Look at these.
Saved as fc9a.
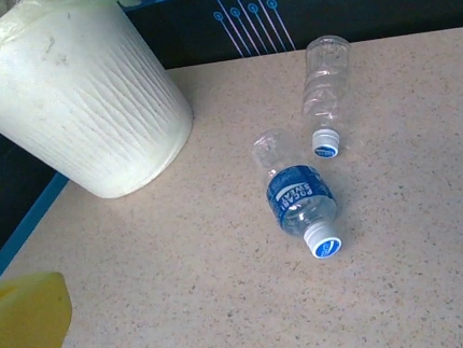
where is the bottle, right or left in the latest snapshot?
Right.

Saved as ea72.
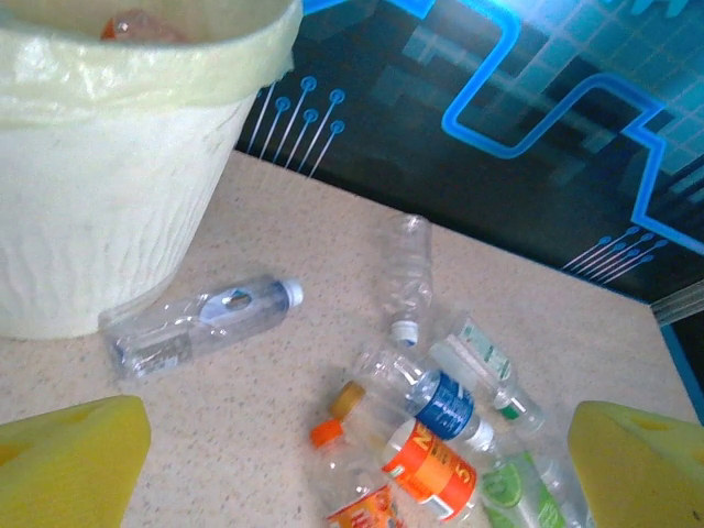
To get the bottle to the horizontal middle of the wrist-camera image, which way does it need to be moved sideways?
Right.

